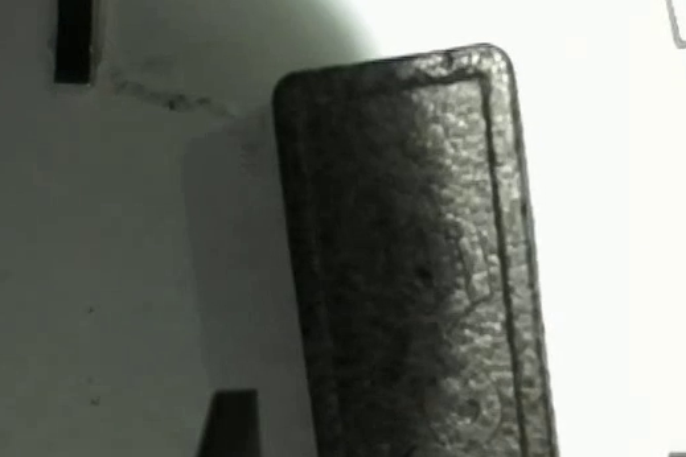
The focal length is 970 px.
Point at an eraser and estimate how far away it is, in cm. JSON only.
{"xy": [420, 337], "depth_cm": 20.8}
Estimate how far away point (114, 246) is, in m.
0.24
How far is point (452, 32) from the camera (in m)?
0.22
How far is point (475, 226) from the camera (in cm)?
20.8
